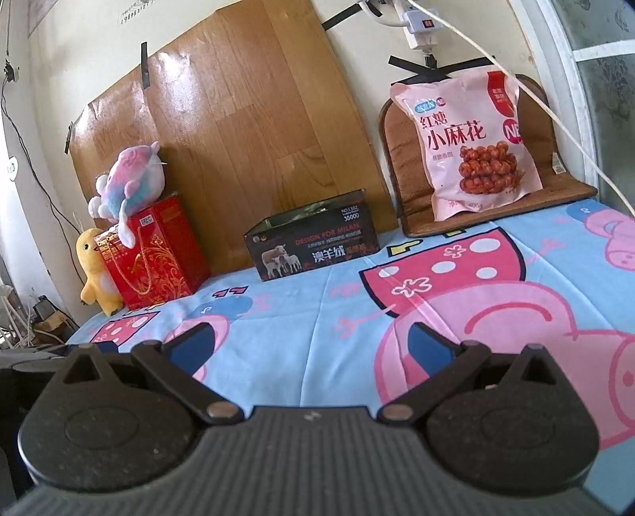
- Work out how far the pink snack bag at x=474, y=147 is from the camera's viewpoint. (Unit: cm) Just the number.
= 37.5
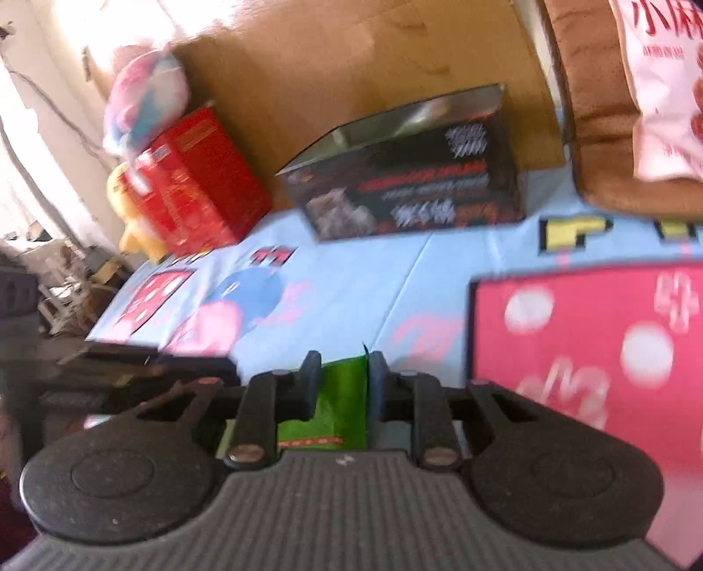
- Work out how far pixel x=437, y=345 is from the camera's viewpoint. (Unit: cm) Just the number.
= 16.6
